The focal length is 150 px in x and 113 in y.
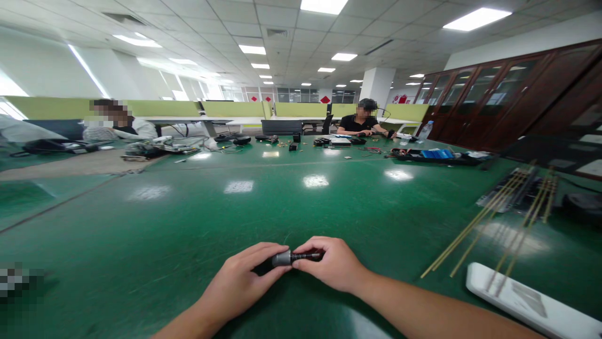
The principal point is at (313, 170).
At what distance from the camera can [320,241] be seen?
272 millimetres

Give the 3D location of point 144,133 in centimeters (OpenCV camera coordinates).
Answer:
(-183.9, -52.8, 159.2)

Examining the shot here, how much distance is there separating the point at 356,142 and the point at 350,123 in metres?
0.712

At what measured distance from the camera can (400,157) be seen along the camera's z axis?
882 millimetres

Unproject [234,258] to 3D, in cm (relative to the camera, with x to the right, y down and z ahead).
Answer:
(-12.2, 18.2, 22.6)

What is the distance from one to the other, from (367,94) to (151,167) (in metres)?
6.596

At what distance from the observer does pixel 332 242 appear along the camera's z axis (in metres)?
0.266

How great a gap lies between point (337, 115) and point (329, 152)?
318.8 centimetres

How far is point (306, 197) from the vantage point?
1.665ft

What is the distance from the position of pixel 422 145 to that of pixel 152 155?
1.920 metres

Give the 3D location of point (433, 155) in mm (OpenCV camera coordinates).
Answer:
(714, -119, 864)

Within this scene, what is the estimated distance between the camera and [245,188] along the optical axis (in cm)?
54.7

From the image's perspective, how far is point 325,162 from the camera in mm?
815

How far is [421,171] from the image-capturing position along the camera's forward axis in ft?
2.366

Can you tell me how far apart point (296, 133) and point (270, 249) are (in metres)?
1.108

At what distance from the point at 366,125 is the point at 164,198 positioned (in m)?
1.845

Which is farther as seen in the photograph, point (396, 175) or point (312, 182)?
point (396, 175)

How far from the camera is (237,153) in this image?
0.962 metres

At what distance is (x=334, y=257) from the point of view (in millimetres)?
241
